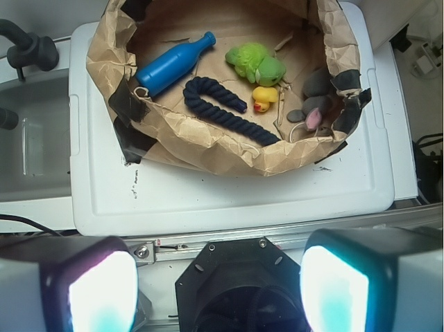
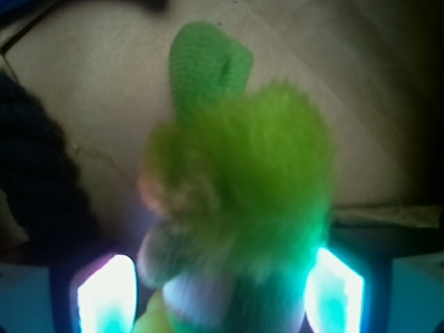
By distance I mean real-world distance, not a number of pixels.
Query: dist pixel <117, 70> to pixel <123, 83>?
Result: 0.5 centimetres
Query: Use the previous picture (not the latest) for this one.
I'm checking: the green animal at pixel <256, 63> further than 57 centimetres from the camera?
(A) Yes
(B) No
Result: B
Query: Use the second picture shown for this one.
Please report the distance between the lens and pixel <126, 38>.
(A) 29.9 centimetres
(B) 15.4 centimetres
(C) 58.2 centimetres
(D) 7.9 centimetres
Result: D
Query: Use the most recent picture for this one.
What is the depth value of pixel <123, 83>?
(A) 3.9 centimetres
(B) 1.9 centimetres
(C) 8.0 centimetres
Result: C
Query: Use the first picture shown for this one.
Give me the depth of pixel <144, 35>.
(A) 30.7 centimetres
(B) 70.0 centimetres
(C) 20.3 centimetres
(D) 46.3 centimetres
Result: A
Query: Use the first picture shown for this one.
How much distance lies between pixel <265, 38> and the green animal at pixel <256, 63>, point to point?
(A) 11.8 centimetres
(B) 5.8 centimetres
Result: B
